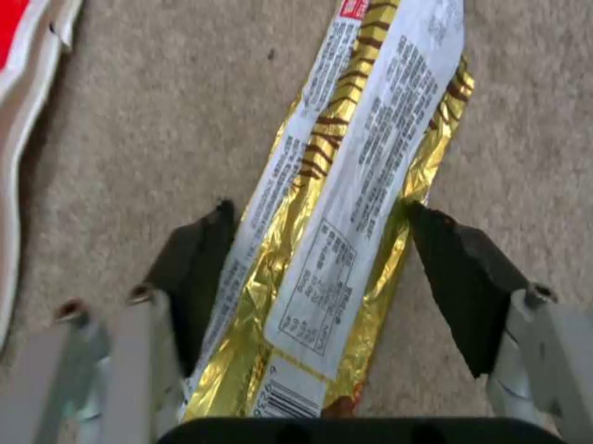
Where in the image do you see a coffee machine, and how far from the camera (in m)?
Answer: not in view
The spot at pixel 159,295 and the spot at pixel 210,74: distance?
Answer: roughly 0.086 m
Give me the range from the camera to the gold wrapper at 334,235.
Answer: roughly 0.111 m
